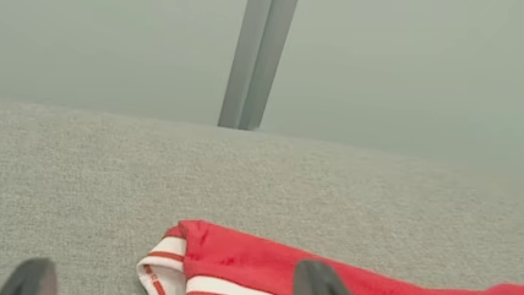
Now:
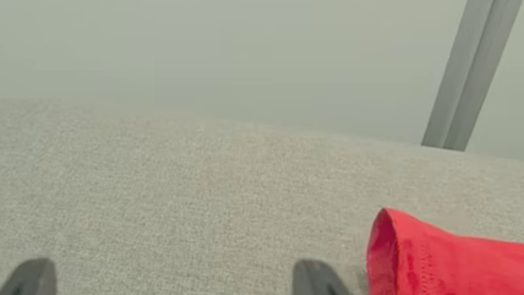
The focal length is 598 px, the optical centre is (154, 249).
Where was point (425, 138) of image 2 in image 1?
[222, 113]
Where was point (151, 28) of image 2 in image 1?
out of view
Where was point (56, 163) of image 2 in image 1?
out of view
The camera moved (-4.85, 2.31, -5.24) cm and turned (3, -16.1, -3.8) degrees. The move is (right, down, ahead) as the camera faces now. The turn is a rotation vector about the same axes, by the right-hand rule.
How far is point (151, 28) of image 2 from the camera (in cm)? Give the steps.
Same point in image 1: out of view, so can't triangulate
Depth by eye ~ 82.6 cm
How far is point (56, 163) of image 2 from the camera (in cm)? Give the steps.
Same point in image 1: out of view, so can't triangulate
Depth by eye ~ 44.4 cm
